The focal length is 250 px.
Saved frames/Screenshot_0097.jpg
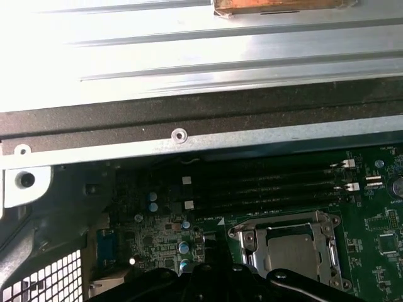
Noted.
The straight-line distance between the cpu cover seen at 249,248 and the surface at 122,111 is 0.179 metres.
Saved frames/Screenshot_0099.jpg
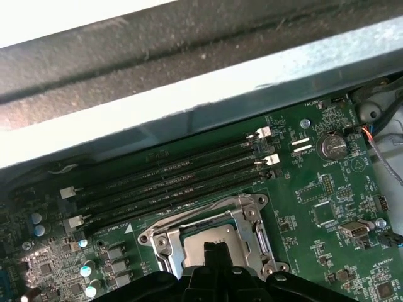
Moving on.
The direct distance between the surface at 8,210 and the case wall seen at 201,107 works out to 0.205 metres.
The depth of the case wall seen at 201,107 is 0.044 metres.
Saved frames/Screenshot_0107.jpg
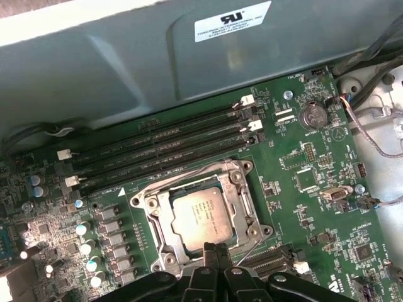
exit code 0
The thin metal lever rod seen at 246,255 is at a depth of 0.200 metres.
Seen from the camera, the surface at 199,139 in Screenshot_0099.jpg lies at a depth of 0.191 metres.
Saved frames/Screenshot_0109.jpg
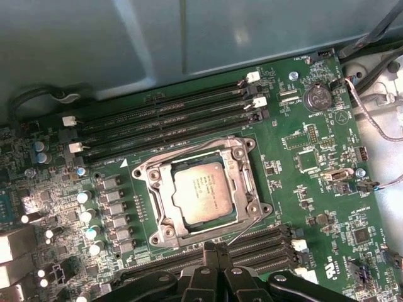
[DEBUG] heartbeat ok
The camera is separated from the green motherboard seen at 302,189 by 0.209 metres.
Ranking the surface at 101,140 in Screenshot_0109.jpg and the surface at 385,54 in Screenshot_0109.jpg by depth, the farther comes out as the surface at 385,54 in Screenshot_0109.jpg.
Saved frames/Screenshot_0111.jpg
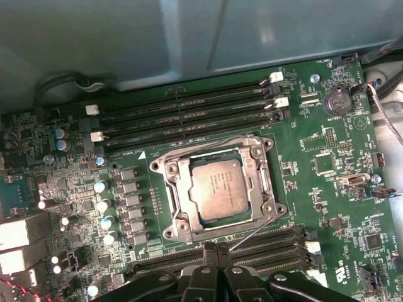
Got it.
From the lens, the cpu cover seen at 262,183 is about 0.200 metres away.
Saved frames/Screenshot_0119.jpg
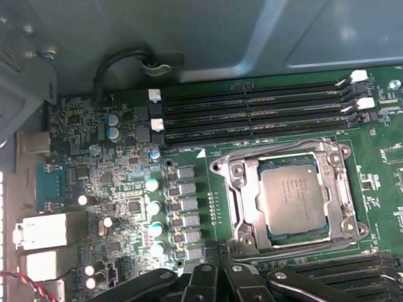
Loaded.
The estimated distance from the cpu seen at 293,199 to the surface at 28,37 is 0.170 metres.
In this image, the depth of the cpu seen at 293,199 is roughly 0.163 metres.
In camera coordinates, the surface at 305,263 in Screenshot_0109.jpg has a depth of 0.207 metres.
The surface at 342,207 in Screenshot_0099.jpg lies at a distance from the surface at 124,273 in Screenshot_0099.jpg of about 0.175 metres.
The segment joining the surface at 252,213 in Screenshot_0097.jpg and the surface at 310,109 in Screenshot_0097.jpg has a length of 0.156 metres.
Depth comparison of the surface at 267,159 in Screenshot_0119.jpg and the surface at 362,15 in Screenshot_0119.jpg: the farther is the surface at 267,159 in Screenshot_0119.jpg.
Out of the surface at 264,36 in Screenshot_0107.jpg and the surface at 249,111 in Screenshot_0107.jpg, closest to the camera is the surface at 264,36 in Screenshot_0107.jpg.
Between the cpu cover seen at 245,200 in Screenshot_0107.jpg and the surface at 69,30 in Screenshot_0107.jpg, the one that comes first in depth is the surface at 69,30 in Screenshot_0107.jpg.
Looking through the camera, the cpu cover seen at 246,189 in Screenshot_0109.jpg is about 0.199 metres away.
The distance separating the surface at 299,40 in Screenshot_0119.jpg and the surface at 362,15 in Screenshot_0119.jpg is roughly 0.033 metres.
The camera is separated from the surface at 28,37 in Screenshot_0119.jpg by 0.112 metres.
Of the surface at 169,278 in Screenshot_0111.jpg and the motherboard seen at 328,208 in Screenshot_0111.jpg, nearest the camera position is the surface at 169,278 in Screenshot_0111.jpg.
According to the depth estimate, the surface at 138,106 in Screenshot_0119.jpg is 0.178 metres from the camera.
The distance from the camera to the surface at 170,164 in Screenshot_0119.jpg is 0.172 metres.
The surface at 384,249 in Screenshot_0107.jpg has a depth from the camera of 0.211 metres.
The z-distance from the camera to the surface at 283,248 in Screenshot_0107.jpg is 0.200 metres.
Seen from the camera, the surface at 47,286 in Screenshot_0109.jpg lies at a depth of 0.192 metres.
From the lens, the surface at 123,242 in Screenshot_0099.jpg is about 0.185 metres away.
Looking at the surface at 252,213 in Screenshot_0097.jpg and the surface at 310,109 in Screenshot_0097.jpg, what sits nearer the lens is the surface at 310,109 in Screenshot_0097.jpg.
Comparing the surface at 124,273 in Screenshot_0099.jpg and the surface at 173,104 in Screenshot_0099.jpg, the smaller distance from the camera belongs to the surface at 173,104 in Screenshot_0099.jpg.
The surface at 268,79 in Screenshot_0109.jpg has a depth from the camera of 0.210 metres.
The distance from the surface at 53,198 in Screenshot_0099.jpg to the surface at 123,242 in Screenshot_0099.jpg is 0.061 metres.
